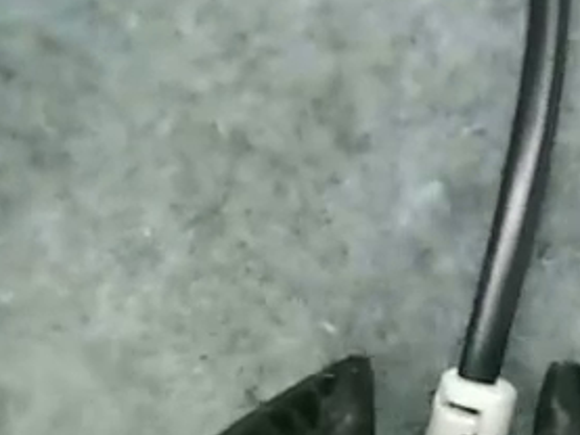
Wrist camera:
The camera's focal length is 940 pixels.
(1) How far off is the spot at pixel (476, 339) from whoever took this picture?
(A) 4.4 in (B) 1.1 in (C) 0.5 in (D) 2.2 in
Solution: (A)
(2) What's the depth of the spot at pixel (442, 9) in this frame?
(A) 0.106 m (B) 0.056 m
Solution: (A)
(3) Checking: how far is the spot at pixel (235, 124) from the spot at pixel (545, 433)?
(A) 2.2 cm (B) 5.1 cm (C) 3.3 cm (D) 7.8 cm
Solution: (B)
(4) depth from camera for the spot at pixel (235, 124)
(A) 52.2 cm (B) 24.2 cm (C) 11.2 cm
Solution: (C)
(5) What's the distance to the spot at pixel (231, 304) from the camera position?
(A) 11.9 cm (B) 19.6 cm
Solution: (A)
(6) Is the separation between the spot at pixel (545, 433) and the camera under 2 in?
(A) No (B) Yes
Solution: (A)
